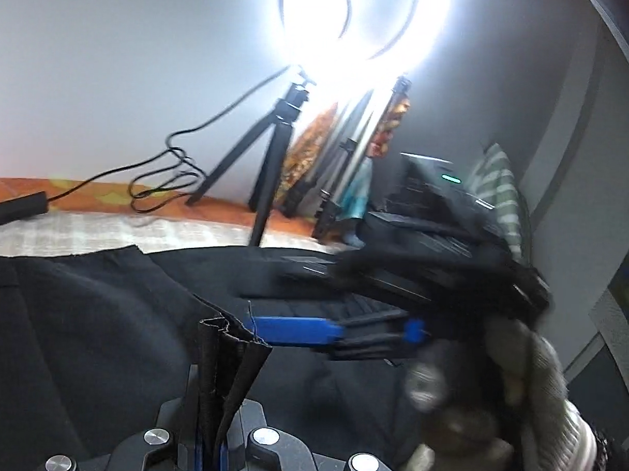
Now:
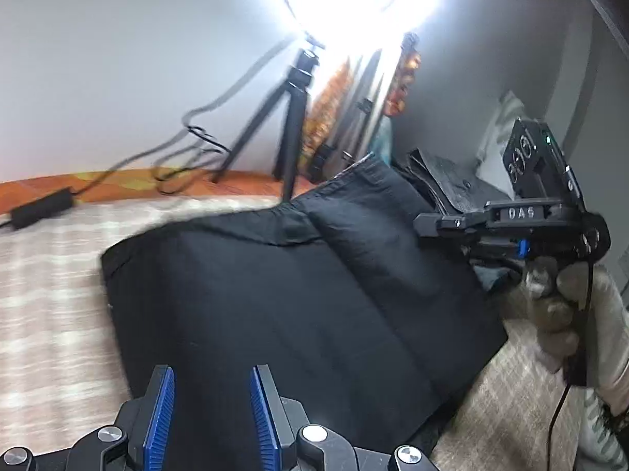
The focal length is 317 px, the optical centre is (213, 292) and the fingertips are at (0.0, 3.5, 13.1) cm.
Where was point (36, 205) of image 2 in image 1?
[10, 205]
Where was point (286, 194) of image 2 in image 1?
[258, 227]
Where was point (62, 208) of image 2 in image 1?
[35, 212]
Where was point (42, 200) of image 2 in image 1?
[16, 201]
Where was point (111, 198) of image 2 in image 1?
[84, 208]
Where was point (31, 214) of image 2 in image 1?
[3, 214]
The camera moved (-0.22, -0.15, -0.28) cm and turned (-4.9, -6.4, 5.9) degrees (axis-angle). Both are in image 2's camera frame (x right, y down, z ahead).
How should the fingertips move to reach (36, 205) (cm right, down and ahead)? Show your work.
In image 1: (10, 205)
Lens distortion: too large to triangulate
Estimated depth ≈ 25.8 cm
Right of the camera ≈ -16.7 cm
Down from the camera ≈ -8.2 cm
Offset = (right, down, depth) - fingertips = (-16.7, -8.2, 25.8) - (0.0, 3.5, 13.1) = (-16.7, -11.7, 12.7) cm
Between the fingers? no
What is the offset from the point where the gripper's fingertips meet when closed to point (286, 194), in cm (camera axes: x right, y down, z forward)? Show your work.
In image 1: (258, 227)
Lens distortion: small
Corrected for the turn = (258, 227) rotated by (4.9, 6.4, -5.9) degrees = (288, 190)
Disparity in y = 190 - 194 = -4 px, too small to triangulate
Estimated depth ≈ 32.5 cm
Right of the camera ≈ 7.8 cm
Down from the camera ≈ -10.5 cm
Offset = (right, down, depth) - fingertips = (7.8, -10.5, 32.5) - (0.0, 3.5, 13.1) = (7.8, -14.0, 19.4) cm
Between the fingers? no
